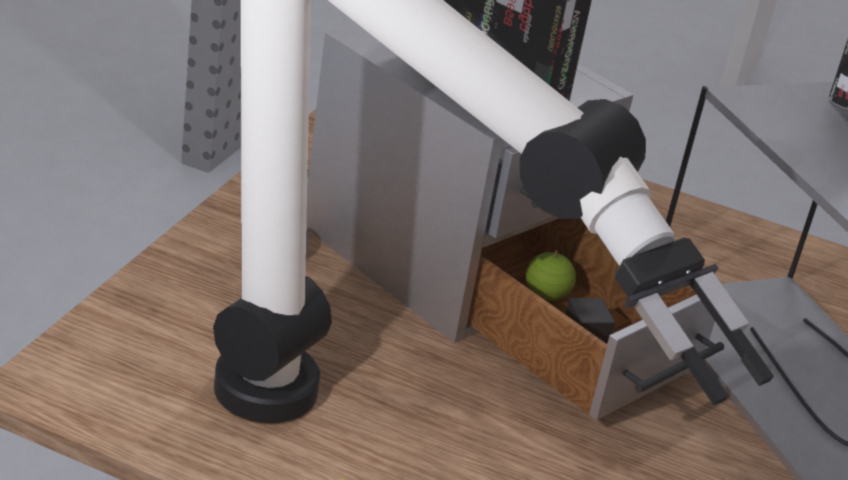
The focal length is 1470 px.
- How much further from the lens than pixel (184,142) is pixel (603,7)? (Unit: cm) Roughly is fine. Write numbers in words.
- one hundred twenty-eight centimetres
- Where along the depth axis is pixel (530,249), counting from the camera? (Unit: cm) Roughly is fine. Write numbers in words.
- two hundred three centimetres
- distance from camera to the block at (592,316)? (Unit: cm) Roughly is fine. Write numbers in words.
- one hundred eighty-five centimetres
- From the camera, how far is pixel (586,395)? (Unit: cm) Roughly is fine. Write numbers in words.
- one hundred seventy-four centimetres
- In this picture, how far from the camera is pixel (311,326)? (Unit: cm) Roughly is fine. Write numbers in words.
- one hundred sixty-six centimetres
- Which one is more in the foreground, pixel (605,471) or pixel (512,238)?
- pixel (605,471)
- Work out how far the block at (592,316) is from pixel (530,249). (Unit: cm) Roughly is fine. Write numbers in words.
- twenty-one centimetres
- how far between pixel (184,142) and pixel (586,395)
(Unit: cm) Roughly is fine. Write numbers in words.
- two hundred nine centimetres
